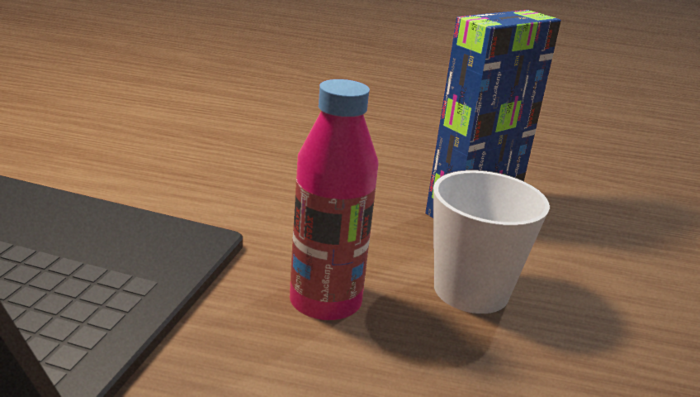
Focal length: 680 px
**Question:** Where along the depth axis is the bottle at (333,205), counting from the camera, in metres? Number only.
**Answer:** 0.419

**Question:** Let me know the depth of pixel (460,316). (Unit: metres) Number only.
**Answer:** 0.477

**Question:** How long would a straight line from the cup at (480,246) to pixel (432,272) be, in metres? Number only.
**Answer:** 0.083

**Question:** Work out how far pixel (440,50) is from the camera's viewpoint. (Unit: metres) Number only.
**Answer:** 1.104

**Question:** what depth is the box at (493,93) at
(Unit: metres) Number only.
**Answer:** 0.536

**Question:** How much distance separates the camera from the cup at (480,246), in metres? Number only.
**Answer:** 0.447

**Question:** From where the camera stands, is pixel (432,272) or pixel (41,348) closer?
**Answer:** pixel (41,348)

